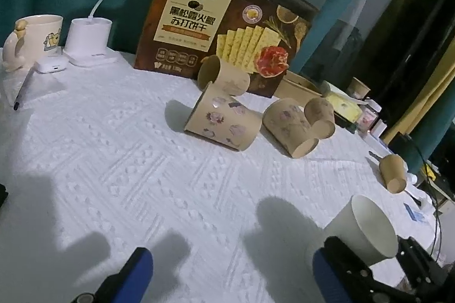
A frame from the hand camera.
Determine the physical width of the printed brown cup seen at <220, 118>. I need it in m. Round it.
0.06 meters

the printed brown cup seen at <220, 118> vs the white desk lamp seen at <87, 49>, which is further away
the white desk lamp

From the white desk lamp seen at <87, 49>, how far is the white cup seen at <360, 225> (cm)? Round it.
50 centimeters

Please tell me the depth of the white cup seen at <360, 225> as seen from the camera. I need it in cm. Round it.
20 centimeters

